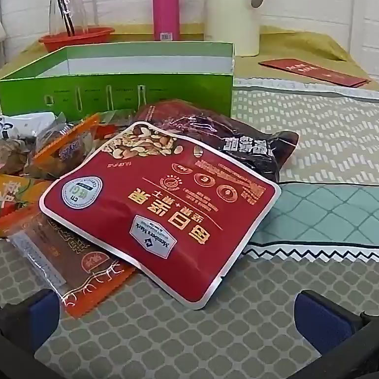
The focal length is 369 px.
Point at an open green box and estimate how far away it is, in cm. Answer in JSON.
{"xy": [119, 88], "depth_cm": 37.0}
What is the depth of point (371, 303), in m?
0.191
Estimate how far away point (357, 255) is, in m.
0.226
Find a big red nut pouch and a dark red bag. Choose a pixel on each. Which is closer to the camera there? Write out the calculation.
Big red nut pouch: pixel (168, 206), depth ≈ 22.3 cm
Dark red bag: pixel (227, 132), depth ≈ 30.6 cm
Depths: 22.3 < 30.6
Closer to the camera: big red nut pouch
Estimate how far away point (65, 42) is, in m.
0.734
